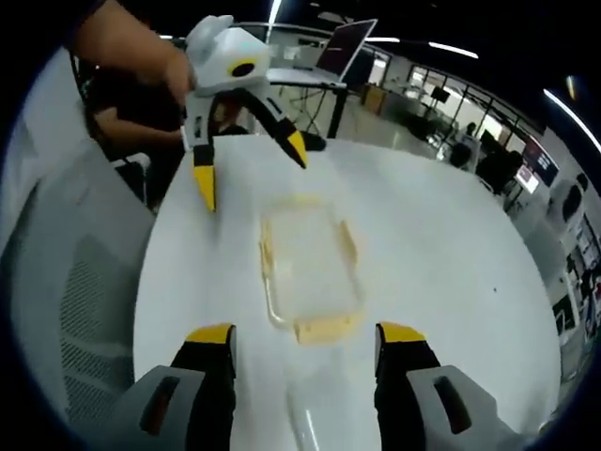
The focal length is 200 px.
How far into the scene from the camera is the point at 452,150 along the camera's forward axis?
3.071 metres

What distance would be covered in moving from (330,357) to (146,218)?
0.304m

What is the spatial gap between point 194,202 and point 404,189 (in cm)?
42.1

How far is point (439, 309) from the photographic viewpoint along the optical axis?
0.721 feet

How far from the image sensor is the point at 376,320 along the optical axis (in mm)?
201

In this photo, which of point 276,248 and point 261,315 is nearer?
point 261,315

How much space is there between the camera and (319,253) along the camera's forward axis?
250mm

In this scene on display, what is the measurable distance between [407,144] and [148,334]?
3.882 m

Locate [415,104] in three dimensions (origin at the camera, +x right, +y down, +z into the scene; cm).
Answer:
(265.7, -298.3, 346.7)

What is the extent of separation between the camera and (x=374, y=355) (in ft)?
0.569

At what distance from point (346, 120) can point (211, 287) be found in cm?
349.7

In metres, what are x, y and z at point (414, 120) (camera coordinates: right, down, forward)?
(2.673, -2.642, 3.710)

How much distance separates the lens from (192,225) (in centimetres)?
24.3

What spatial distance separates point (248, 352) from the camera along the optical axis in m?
0.159

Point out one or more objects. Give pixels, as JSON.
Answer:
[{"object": "laptop", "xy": [342, 47]}, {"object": "chair", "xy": [70, 310]}]

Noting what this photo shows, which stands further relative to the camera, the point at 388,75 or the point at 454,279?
the point at 388,75

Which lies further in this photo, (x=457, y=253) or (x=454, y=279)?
(x=457, y=253)

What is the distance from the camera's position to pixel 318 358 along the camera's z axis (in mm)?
167
